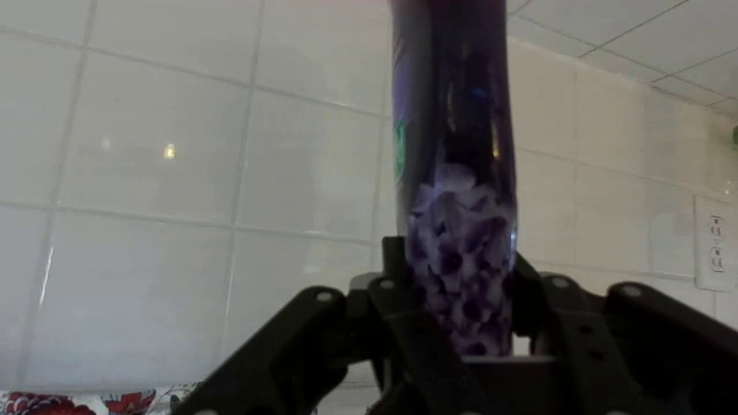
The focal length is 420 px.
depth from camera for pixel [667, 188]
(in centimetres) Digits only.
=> 49.7
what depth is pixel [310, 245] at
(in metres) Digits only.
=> 0.332
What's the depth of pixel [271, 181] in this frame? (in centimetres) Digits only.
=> 32.6
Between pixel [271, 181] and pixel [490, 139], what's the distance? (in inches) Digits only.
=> 9.0
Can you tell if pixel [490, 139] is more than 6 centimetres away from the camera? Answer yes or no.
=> Yes
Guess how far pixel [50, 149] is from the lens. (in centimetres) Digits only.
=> 27.5
